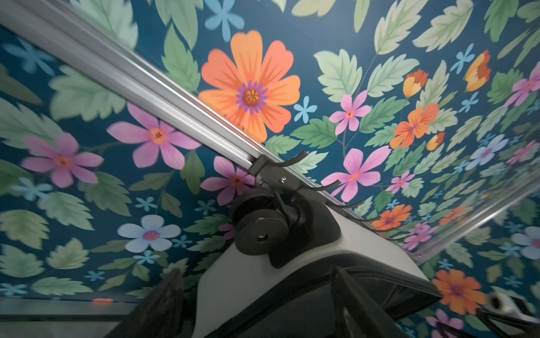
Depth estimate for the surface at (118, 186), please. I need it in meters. 0.25 m from the camera.
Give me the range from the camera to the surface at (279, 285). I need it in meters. 0.18 m from the camera.
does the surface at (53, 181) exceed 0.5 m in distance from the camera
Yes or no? no
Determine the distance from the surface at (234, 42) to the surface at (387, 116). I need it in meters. roughly 0.26 m
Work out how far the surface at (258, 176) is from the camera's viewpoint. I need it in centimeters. I'd estimate 25 cm.
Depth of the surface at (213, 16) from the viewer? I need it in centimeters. Around 17 cm.
